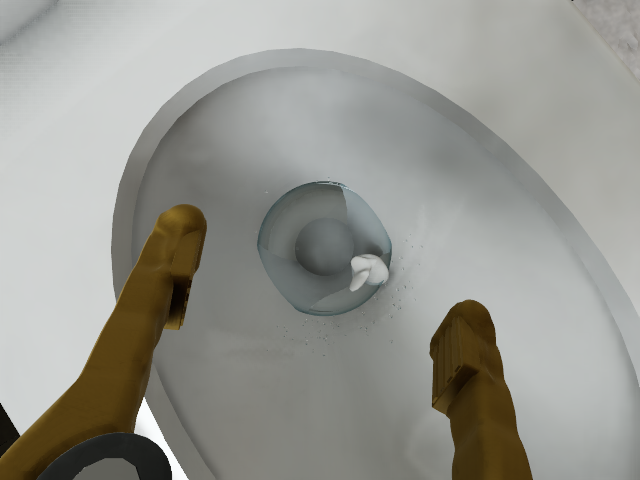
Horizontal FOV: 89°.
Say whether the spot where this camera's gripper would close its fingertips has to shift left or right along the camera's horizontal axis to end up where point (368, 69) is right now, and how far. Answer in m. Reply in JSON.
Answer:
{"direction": "right", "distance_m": 0.023}

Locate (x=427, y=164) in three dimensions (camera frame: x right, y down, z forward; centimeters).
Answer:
(8.5, -6.0, 25.8)

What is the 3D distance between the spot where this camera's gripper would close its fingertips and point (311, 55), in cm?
11.8

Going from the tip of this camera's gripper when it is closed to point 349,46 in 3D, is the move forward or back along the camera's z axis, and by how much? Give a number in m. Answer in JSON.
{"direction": "forward", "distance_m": 0.028}

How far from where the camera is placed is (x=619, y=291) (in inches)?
6.04

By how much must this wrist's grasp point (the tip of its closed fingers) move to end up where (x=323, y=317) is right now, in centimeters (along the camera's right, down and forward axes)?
(0.2, 7.2, 24.1)

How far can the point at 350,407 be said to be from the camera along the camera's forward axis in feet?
0.98

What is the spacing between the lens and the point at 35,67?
0.17 m

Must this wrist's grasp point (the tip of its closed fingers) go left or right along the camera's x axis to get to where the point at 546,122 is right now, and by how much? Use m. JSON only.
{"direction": "right", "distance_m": 0.105}

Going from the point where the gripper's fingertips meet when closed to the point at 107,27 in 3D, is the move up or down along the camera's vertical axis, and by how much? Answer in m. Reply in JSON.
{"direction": "up", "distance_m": 0.129}

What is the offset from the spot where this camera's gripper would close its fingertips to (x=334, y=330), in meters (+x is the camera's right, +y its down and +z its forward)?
(0.014, 0.083, 0.228)

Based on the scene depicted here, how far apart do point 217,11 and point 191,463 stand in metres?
0.23

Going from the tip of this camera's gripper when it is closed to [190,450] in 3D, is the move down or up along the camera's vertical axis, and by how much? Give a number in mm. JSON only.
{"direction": "down", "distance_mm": 94}

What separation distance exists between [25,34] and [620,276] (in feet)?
1.06

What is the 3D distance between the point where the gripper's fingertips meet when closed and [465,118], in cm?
10.9

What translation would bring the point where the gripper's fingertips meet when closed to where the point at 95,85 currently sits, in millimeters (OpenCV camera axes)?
(-120, -98, 37)

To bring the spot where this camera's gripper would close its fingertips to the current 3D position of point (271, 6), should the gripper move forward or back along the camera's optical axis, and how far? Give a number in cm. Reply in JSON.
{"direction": "forward", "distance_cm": 3.2}

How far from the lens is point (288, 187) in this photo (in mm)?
388

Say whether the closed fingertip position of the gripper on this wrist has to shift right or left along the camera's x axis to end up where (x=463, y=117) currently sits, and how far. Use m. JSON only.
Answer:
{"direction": "right", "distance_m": 0.070}

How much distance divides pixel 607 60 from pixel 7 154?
304mm
